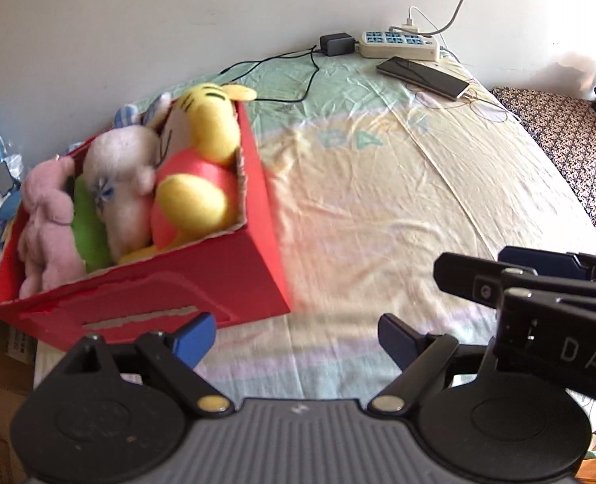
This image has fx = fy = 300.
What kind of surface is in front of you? It is a flat surface covered with a wrinkled, pale, pastel-coloured cloth, set against a plain wall.
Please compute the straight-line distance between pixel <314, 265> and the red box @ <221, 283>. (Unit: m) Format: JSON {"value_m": 0.112}
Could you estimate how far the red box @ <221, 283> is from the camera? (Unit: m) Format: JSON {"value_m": 0.189}
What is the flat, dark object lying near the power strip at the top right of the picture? A smartphone
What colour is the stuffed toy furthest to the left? Pink
